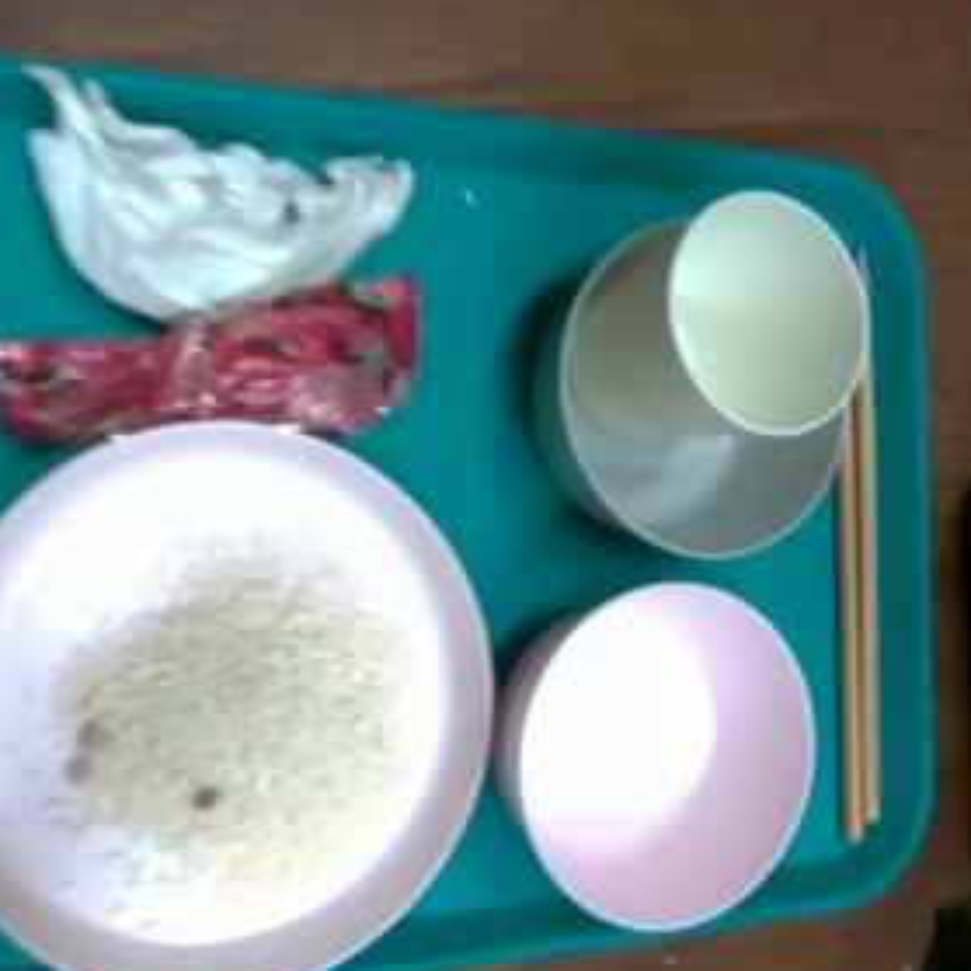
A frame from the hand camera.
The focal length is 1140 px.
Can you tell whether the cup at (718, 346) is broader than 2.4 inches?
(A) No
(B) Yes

(B) Yes

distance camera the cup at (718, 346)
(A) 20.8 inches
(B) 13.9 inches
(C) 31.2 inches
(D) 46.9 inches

(B) 13.9 inches

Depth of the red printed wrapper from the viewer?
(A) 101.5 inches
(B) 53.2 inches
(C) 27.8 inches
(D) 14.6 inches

(D) 14.6 inches

